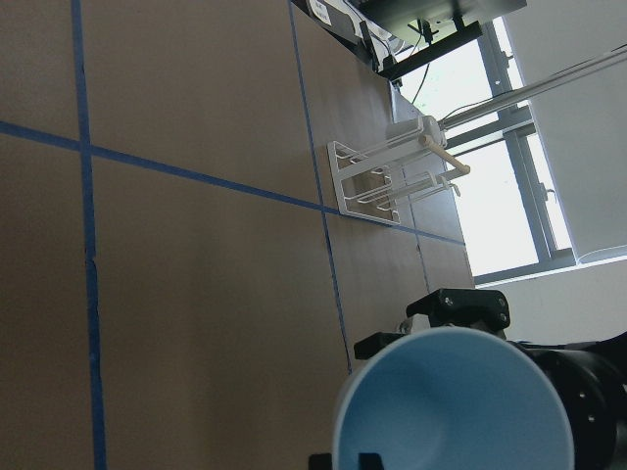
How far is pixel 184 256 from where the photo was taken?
1.553 feet

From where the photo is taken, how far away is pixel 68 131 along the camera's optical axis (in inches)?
15.75

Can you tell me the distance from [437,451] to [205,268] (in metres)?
0.325

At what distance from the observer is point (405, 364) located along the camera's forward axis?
22.1 centimetres

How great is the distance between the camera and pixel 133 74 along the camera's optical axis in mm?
479

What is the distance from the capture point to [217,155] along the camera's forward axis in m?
0.557

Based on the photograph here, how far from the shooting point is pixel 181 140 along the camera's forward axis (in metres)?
0.513

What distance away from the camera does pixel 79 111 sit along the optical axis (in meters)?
0.416

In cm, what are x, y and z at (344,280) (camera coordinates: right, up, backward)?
(4.9, -6.9, -73.2)

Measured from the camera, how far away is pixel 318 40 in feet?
2.910

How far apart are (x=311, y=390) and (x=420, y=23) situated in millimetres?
1001

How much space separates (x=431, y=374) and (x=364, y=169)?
56.5cm

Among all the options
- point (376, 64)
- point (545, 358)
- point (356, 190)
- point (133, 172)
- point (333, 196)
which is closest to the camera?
point (545, 358)

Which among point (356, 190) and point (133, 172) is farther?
point (356, 190)

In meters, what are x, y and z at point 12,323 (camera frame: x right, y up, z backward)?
(-0.217, -0.062, -0.326)

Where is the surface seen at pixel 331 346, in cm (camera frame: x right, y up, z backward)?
(2.5, -15.6, -65.6)

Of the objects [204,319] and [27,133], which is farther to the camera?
[204,319]

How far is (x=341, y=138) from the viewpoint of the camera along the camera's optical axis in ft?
2.821

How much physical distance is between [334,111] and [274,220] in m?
0.340

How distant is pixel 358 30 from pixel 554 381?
1256mm

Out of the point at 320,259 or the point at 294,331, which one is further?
the point at 320,259

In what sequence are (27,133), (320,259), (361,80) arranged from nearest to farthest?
(27,133) → (320,259) → (361,80)

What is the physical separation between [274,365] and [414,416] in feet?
1.091
